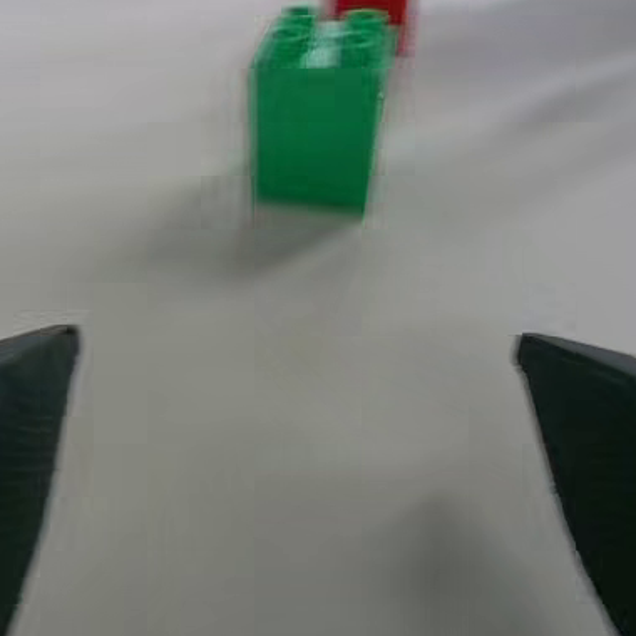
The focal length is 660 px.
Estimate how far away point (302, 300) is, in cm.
14.3
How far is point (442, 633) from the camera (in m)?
0.080
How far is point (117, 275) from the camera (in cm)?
15.2
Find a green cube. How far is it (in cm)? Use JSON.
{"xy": [318, 74], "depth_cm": 15.4}
